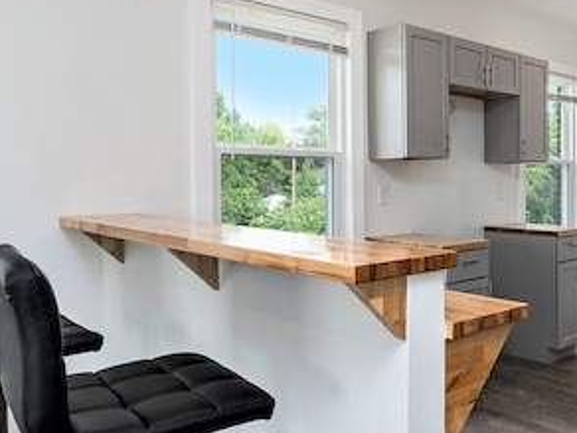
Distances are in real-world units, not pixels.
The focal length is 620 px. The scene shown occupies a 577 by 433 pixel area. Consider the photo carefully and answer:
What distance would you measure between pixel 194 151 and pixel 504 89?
2.29 m

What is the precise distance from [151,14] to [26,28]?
51cm

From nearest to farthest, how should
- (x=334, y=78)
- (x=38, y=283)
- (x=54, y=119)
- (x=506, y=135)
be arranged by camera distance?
1. (x=38, y=283)
2. (x=54, y=119)
3. (x=334, y=78)
4. (x=506, y=135)

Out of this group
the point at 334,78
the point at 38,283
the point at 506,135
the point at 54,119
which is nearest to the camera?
the point at 38,283

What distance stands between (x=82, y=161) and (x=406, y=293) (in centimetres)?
194

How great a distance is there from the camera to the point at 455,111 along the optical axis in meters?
4.38

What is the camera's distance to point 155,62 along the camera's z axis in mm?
3025

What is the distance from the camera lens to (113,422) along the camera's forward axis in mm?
1358

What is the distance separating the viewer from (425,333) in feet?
4.43

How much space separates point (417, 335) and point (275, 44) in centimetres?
243

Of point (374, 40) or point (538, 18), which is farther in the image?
point (538, 18)

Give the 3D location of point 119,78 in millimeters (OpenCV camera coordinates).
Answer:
(-705, -608, 2947)

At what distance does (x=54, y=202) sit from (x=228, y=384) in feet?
5.25

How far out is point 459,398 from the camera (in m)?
1.50

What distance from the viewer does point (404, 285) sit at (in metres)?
1.30

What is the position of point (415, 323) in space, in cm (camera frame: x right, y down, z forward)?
(28, 23, 133)

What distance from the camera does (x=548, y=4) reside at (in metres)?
4.60

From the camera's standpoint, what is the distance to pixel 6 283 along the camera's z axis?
4.16ft

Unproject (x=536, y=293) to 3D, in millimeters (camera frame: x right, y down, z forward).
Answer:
(1707, 535, 4060)

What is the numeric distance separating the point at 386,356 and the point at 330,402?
0.89 feet

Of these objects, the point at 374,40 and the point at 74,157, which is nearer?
the point at 74,157

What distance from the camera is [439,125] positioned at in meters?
3.78

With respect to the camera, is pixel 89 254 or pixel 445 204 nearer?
pixel 89 254
